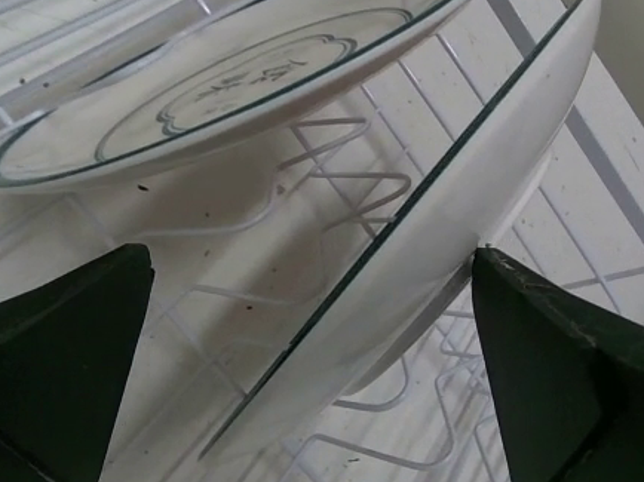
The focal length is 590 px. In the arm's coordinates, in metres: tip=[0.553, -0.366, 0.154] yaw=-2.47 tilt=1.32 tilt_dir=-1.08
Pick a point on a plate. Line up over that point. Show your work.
Plate: pixel (469, 192)
Spot straight below the gripper: (307, 259)
Error right in the image: about 0.008 m
Error up in the image: about 0.005 m
Image right, in the arm's axes = (cos(yaw), sin(yaw)) = (cos(-2.47), sin(-2.47)) = (-0.783, -0.622)
Image up, in the arm's axes = (-sin(yaw), cos(yaw)) = (0.622, -0.783)
Move = error right * image right + error up * image up = 0.008 * (-0.783, -0.622) + 0.005 * (0.622, -0.783) = (-0.003, -0.009) m
Target = tip + move = (0.553, -0.366) + (-0.003, -0.009) = (0.550, -0.375) m
Distance to move = sqrt((-0.003)^2 + (-0.009)^2) = 0.009 m
Lined up already (within 0.02 m)? 0.009 < 0.02, so yes
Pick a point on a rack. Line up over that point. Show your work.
Rack: pixel (364, 478)
Spot straight below the gripper: (307, 259)
Error right in the image: about 0.127 m
Error up in the image: about -0.067 m
Image right, in the arm's axes = (cos(yaw), sin(yaw)) = (cos(-2.47), sin(-2.47)) = (-0.783, -0.622)
Image up, in the arm's axes = (-sin(yaw), cos(yaw)) = (0.622, -0.783)
Move = error right * image right + error up * image up = 0.127 * (-0.783, -0.622) + (-0.067) * (0.622, -0.783) = (-0.141, -0.027) m
Target = tip + move = (0.553, -0.366) + (-0.141, -0.027) = (0.412, -0.393) m
Distance to move = sqrt((-0.141)^2 + (-0.027)^2) = 0.144 m
Lined up already (within 0.02 m)? 0.144 >= 0.02, so no
